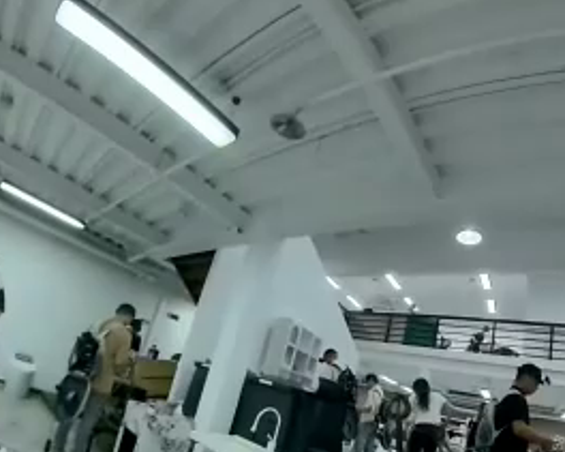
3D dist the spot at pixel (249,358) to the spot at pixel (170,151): 201 centimeters
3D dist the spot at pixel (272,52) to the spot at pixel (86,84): 153 centimeters
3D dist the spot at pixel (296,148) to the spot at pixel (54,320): 472 centimeters
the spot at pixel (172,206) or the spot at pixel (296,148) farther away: the spot at pixel (172,206)
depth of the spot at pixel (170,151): 292 centimeters
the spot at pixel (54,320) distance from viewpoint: 445 centimeters
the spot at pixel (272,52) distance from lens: 187 centimeters
